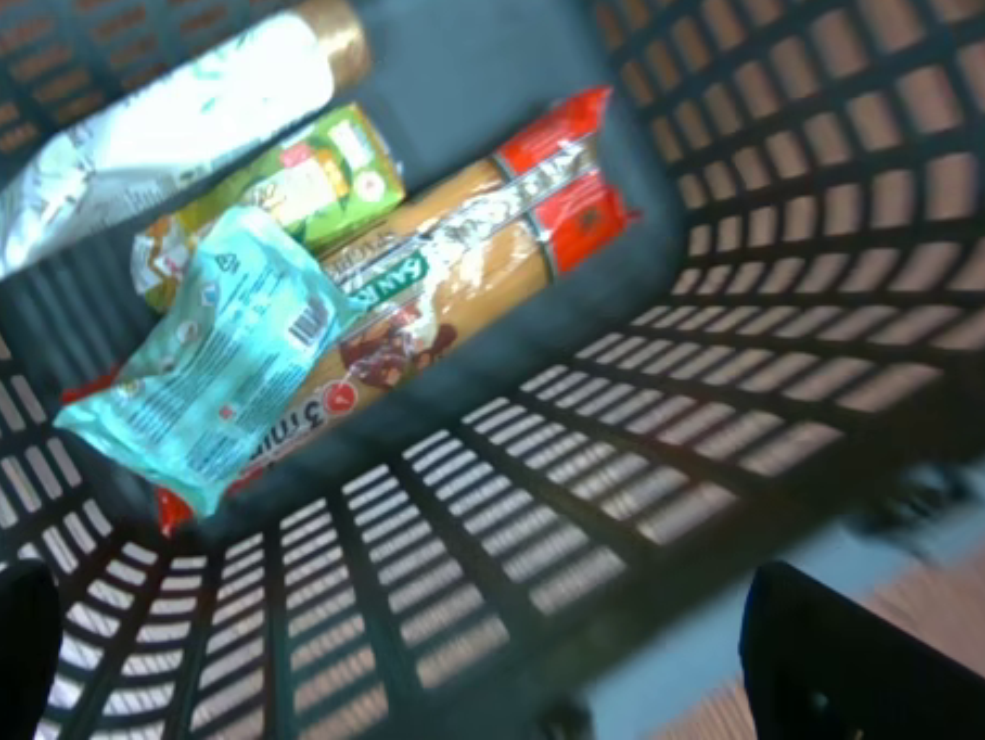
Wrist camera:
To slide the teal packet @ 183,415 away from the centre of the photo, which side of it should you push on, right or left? right
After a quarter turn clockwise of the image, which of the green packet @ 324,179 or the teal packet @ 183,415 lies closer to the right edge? the green packet
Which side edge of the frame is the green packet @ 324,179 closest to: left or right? left
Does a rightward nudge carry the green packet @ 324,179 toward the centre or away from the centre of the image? toward the centre
